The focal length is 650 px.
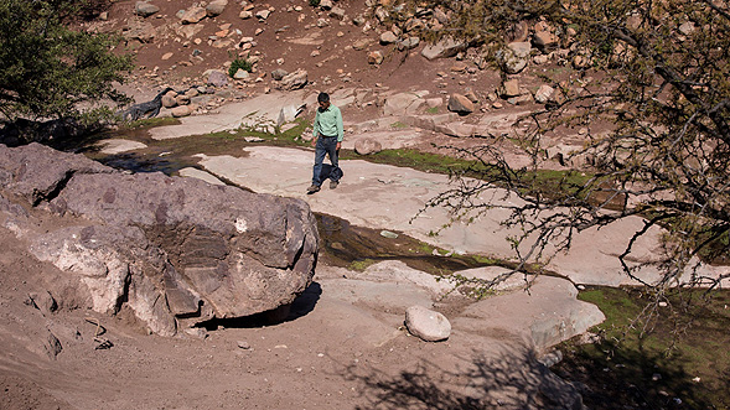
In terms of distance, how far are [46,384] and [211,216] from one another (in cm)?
213

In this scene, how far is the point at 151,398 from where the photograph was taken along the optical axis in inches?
179

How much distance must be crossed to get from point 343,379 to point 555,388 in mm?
1914

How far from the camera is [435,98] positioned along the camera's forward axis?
52.4 feet

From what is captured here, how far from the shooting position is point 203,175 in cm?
1196

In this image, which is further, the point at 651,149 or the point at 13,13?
the point at 13,13

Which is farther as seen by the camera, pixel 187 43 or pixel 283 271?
pixel 187 43

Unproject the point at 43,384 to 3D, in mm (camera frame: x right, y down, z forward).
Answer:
(-2041, 1144, 4154)

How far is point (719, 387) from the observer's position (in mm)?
6452

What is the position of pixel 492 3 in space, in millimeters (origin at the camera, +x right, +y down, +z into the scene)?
(945, -1494, 4821)

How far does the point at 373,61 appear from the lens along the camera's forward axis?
61.0 feet

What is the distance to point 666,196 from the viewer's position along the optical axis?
1051cm

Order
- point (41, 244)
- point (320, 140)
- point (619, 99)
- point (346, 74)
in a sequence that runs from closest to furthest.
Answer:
point (619, 99) < point (41, 244) < point (320, 140) < point (346, 74)

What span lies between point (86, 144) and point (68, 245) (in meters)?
10.4

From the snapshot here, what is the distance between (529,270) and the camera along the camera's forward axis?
8.36 m

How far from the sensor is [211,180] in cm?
1175

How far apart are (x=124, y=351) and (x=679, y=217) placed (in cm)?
409

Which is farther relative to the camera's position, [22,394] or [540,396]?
[540,396]

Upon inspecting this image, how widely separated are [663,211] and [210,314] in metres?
3.92

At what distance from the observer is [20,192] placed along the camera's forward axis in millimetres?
5815

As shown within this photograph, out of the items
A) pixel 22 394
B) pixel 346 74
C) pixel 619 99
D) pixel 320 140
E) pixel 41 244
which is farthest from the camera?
pixel 346 74

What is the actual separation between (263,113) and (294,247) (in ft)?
37.5

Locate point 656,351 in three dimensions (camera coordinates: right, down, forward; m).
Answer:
(3.22, 1.61, 7.07)
